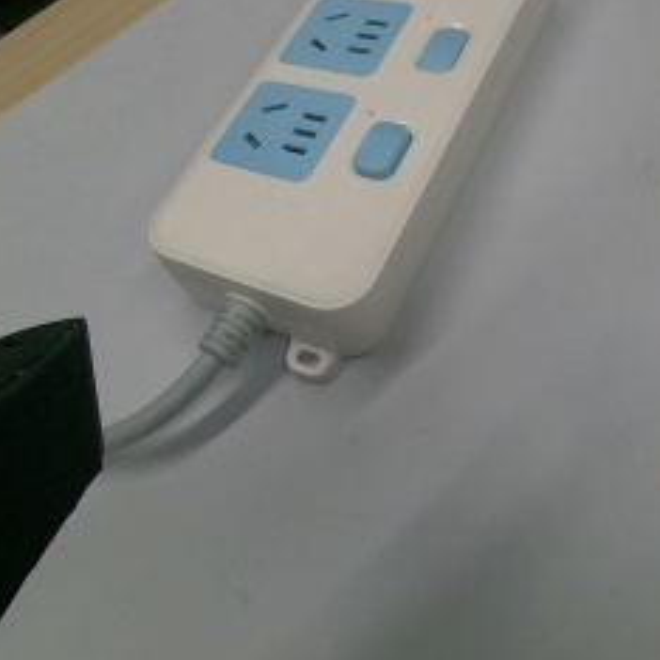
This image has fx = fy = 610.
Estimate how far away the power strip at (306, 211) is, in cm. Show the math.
Physical size: about 7.4 cm
Edges: (197, 157), (419, 268)
Size in the image = sqrt((419 - 197)^2 + (268 - 157)^2) = 248 px
Distance = focal length * physical size / size in the image = 610 * 7.4 / 248 = 18.2 cm
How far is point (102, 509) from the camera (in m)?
0.166
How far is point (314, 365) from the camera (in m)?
0.174
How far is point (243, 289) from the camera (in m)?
0.160
